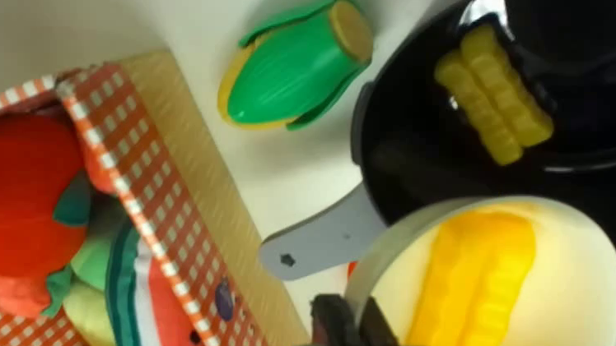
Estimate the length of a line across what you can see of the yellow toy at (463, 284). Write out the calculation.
Actual size ~ 2.8 cm
Opposite edges: (425, 270), (515, 304)
Size in pixels = sqrt((515 - 425)**2 + (304 - 270)**2) = 96 px
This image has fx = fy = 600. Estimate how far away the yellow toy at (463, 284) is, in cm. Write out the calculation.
Depth = focal length * actual size / size in pixels = 600 * 2.8 / 96 = 17.5 cm
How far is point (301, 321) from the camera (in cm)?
40.0
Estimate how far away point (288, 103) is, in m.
0.25
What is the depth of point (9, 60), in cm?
35.4
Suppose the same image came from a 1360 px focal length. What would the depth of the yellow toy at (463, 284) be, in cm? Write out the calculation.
Depth = focal length * actual size / size in pixels = 1360 * 2.8 / 96 = 39.7 cm
